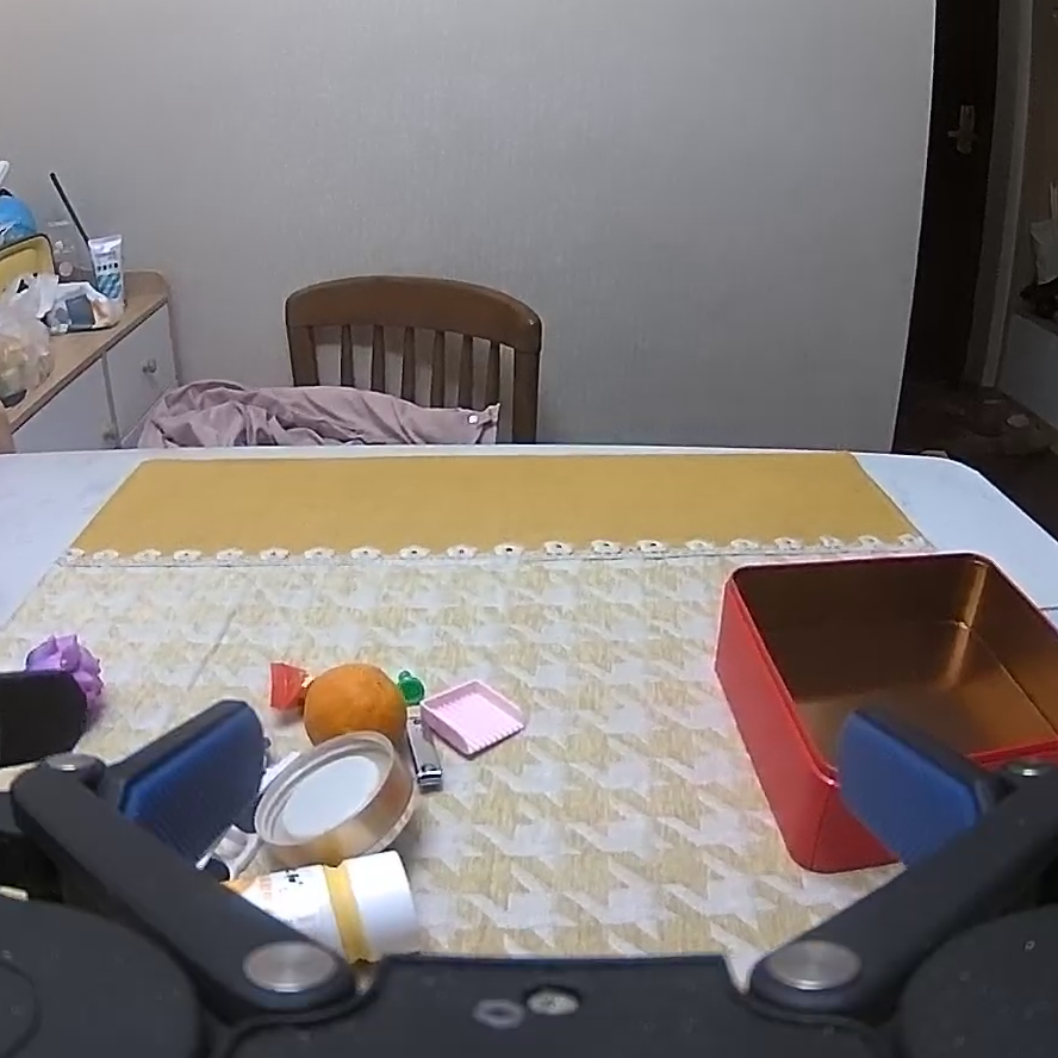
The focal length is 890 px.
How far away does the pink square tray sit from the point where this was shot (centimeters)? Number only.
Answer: 47.8
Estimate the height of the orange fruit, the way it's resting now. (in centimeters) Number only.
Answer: 5.1
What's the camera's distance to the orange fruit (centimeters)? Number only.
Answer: 42.4
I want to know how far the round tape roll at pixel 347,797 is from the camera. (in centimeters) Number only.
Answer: 37.7
